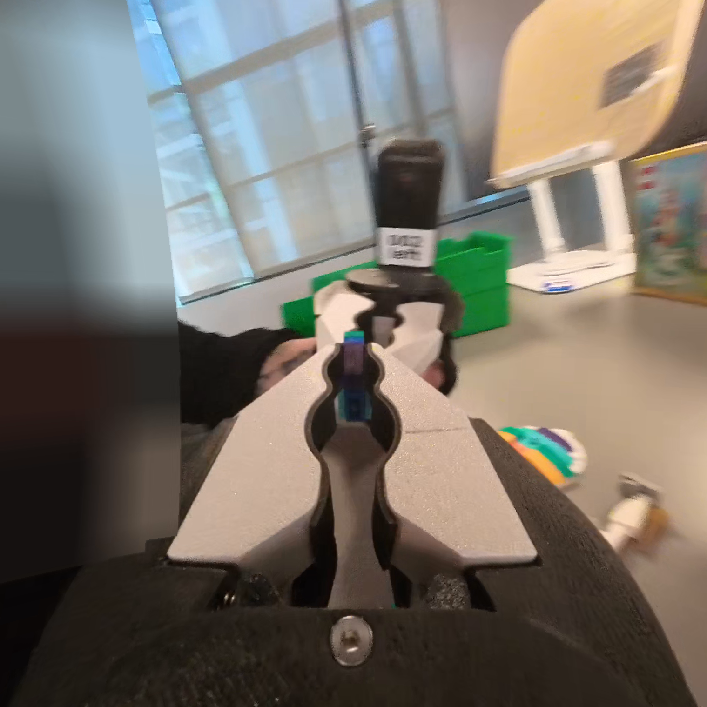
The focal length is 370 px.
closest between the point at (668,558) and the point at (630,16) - The point at (668,558).
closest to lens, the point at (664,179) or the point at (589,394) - The point at (589,394).
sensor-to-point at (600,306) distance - 44.0cm.
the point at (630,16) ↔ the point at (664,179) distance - 21.4cm.
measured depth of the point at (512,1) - 127.0cm.
